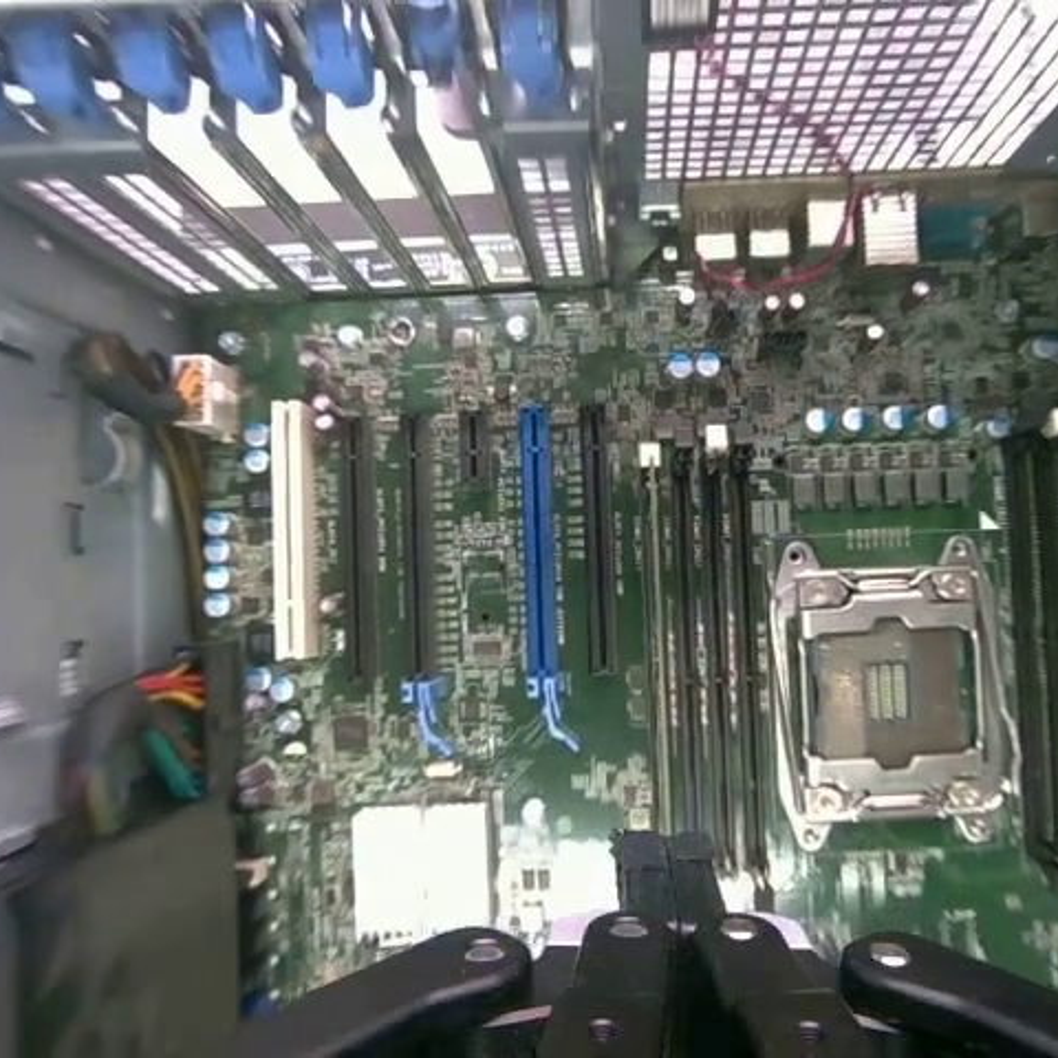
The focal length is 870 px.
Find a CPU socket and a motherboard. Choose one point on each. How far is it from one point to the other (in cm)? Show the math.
CPU socket: pixel (891, 693), depth ~ 29.0 cm
Motherboard: pixel (768, 571), depth ~ 29.3 cm
Gap in the image plane ~ 5.7 cm
Depth gap = 29.3 - 29.0 = 0.3 cm
Distance = sqrt(gap in the image plane**2 + depth gap**2) = sqrt(5.7**2 + 0.3**2) = 5.7 cm
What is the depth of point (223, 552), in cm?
29.0
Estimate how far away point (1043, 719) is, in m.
0.29
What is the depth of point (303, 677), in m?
0.29
